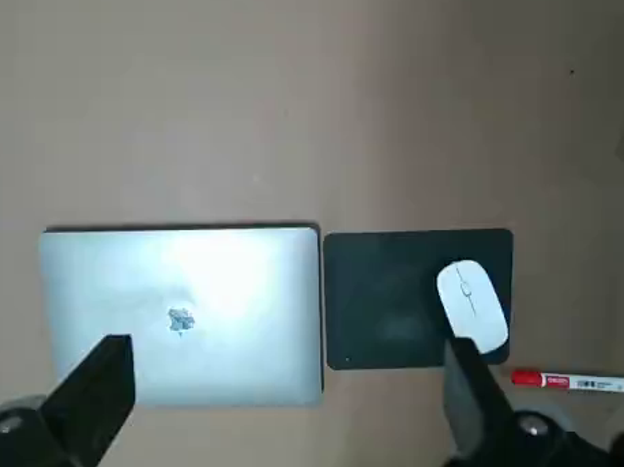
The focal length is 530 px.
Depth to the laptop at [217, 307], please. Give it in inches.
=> 23.1 in.
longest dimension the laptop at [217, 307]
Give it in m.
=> 0.304 m.
